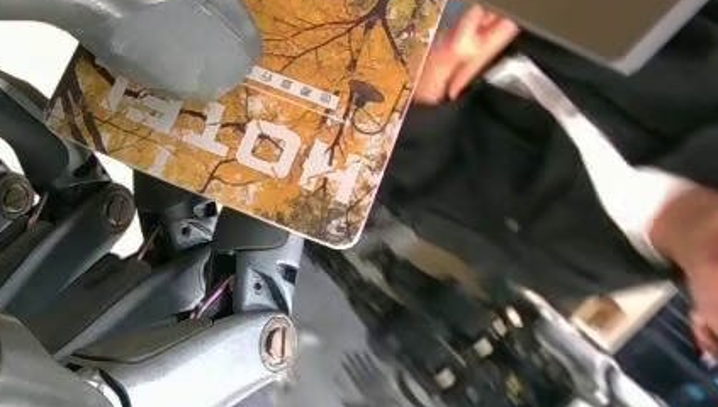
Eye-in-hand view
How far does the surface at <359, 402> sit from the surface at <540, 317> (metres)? 0.61m.
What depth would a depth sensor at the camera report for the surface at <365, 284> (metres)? 2.34m.
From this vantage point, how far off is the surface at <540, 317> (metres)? 2.30m.
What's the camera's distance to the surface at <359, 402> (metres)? 2.09m.
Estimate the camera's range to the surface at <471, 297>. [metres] 2.35m.
